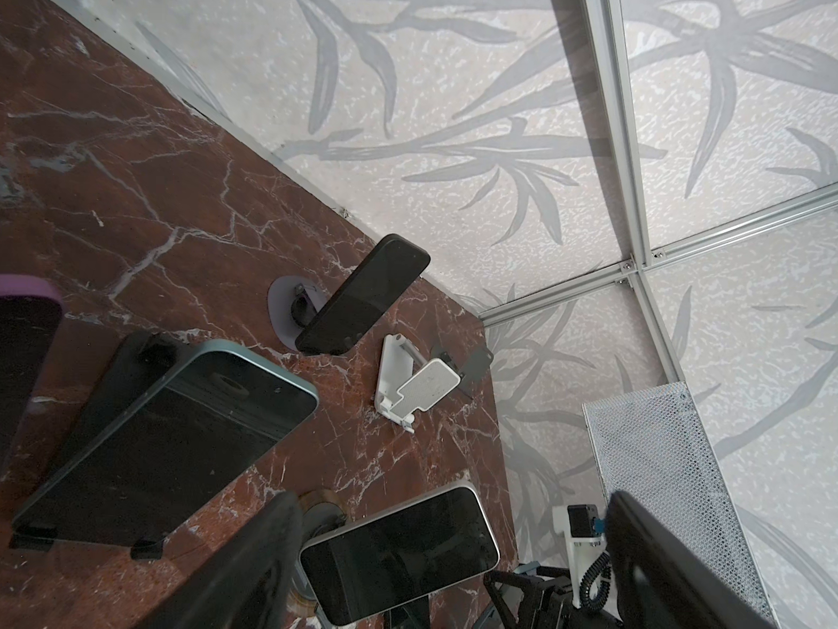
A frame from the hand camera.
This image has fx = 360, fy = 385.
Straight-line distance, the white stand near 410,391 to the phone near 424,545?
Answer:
19.9 cm.
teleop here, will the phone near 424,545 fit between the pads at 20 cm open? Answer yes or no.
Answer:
Yes.
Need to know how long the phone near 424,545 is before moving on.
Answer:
14.6 cm.
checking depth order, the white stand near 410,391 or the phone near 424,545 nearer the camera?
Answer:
The phone.
